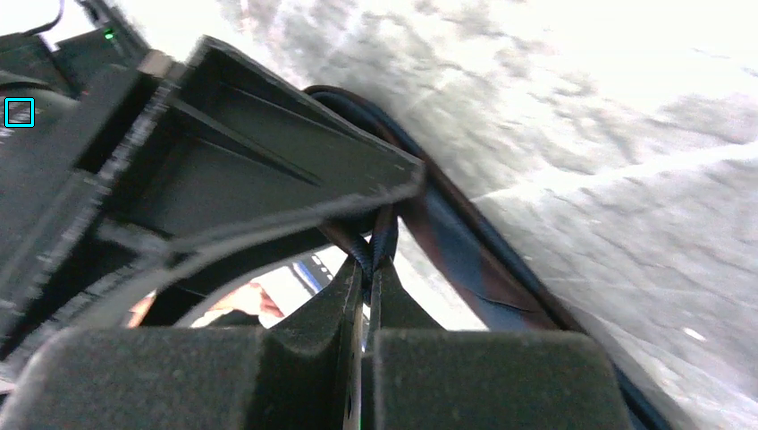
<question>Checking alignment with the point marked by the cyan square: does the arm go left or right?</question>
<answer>left</answer>
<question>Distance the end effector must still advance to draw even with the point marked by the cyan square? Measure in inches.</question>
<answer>0.7 inches</answer>
